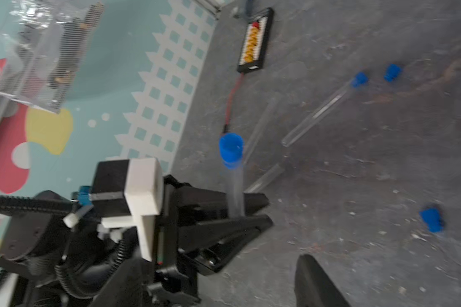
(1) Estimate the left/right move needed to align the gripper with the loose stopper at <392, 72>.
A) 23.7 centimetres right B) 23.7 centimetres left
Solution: A)
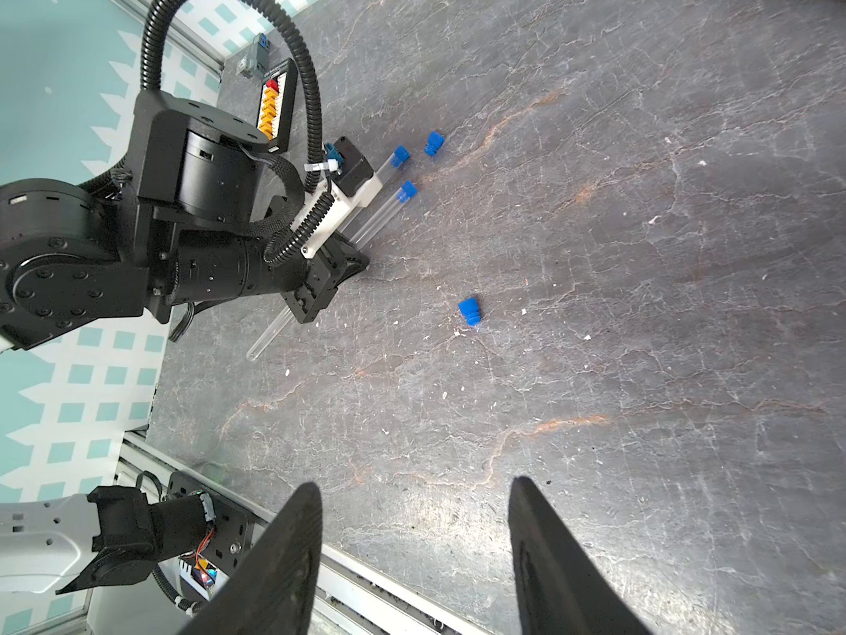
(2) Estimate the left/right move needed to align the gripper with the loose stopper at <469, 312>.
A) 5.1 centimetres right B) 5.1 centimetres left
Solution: A)
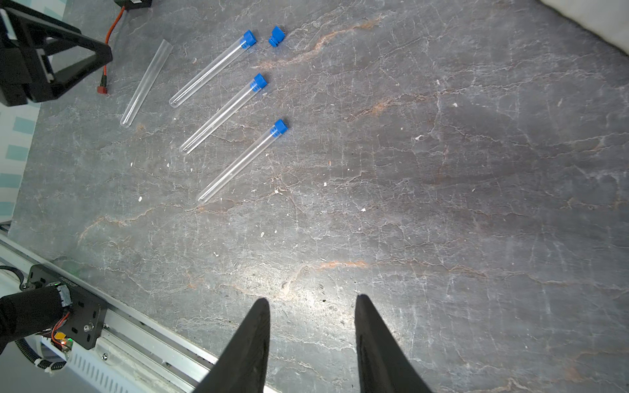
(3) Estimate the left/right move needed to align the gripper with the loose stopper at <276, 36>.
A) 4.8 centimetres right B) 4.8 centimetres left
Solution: B)
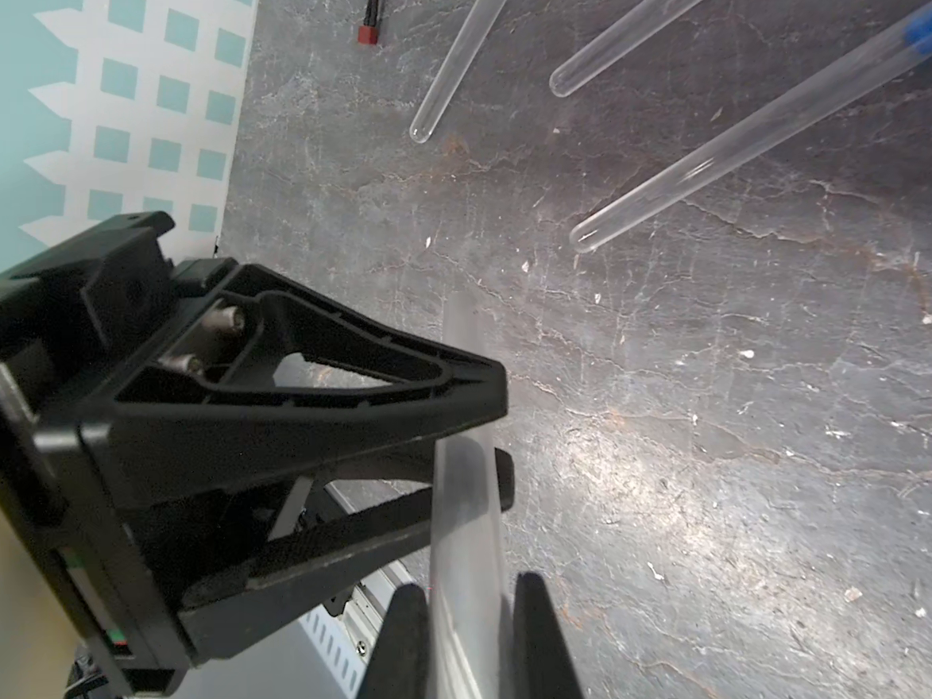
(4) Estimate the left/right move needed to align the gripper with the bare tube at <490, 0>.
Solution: 1.7 centimetres right
